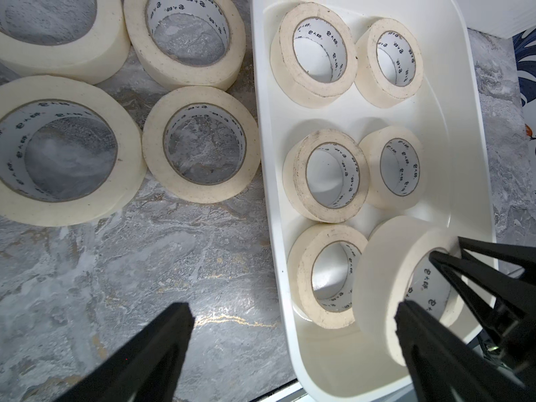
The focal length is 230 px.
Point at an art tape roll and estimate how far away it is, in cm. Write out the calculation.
Pixel: (311, 22)
Endpoints: (277, 82), (348, 28)
Apparent size = √((348 − 277)² + (82 − 28)²) = 89 px
Physical size ≈ 12.1 cm
Distance from the camera = focal length × physical size ÷ apparent size = 230 × 12.1 ÷ 89 = 31.3 cm
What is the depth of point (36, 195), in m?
0.19
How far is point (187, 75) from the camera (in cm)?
22.6
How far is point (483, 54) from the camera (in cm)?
49.9
